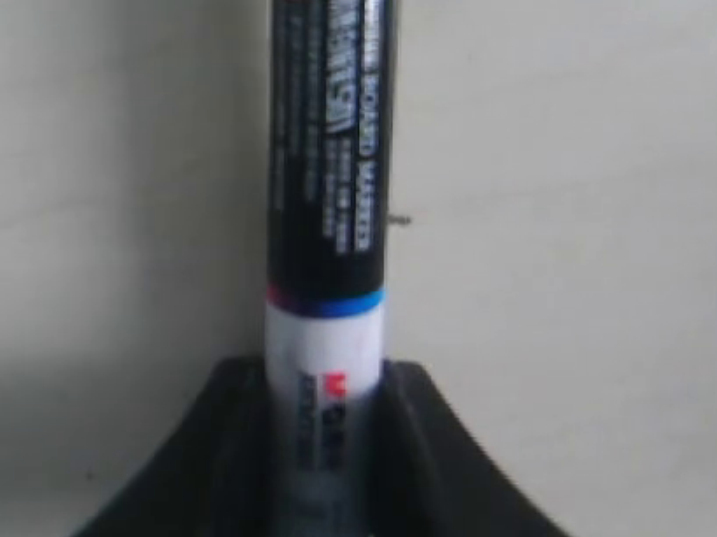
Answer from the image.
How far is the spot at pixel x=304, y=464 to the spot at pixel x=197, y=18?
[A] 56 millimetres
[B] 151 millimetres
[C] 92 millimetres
[A]
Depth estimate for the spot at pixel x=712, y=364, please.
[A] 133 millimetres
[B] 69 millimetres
[A]
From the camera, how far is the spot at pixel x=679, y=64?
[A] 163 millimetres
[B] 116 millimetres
[B]
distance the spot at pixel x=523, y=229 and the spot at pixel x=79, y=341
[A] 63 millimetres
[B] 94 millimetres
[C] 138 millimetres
[A]
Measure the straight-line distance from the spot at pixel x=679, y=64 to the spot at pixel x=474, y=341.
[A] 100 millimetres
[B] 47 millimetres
[B]
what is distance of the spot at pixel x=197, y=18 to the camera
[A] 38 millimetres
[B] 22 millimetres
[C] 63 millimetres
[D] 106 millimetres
[D]
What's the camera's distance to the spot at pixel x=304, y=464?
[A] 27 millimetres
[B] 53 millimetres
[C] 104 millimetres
[C]
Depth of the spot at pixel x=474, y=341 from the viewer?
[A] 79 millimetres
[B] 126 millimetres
[B]
